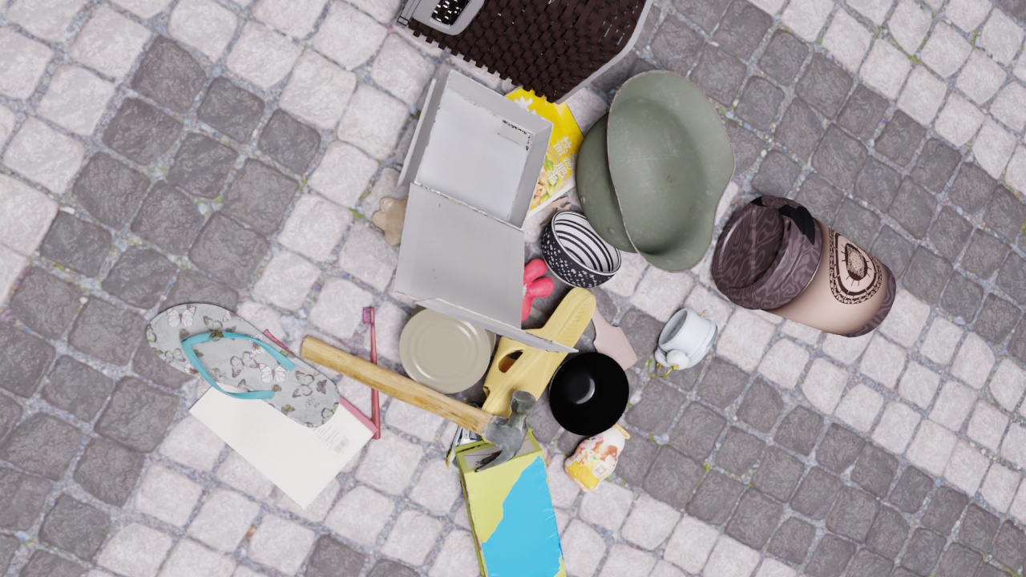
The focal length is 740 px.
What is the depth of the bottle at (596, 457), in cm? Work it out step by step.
Opposite edges: (573, 480), (624, 429)
True size ≈ 10.9 cm
Size in pixels = √((624 - 573)² + (480 - 429)²) = 72 px
Distance = focal length × true size / size in pixels = 740 × 10.9 / 72 = 112.0 cm
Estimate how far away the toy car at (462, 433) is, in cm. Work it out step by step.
Opposite edges: (473, 402), (448, 466)
True size ≈ 10.1 cm
Size in pixels = √((473 - 448)² + (466 - 402)²) = 69 px
Distance = focal length × true size / size in pixels = 740 × 10.1 / 69 = 108.3 cm
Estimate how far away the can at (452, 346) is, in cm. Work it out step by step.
Opposite edges: (399, 337), (487, 368)
True size ≈ 12.9 cm
Size in pixels = √((487 - 399)² + (368 - 337)²) = 93 px
Distance = focal length × true size / size in pixels = 740 × 12.9 / 93 = 102.6 cm
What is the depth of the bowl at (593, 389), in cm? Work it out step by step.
Opposite edges: (587, 351), (587, 437)
True size ≈ 12.7 cm
Size in pixels = 437 - 351 = 86 px
Distance = focal length × true size / size in pixels = 740 × 12.7 / 86 = 109.3 cm
